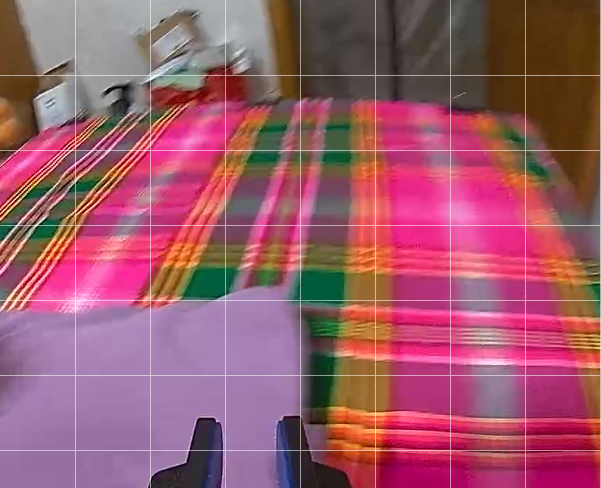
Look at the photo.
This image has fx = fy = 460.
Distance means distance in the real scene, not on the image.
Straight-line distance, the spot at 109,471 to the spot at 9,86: 169 cm.
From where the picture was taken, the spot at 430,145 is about 47 cm away.
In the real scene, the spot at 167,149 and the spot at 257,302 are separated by 34 cm, point to point.
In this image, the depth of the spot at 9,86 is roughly 136 cm.
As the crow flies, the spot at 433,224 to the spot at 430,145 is 15 cm.
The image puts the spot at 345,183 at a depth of 41 cm.
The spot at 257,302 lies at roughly 24 cm from the camera.
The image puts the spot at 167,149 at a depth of 52 cm.
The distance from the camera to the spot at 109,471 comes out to 17 cm.
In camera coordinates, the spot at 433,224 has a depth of 35 cm.
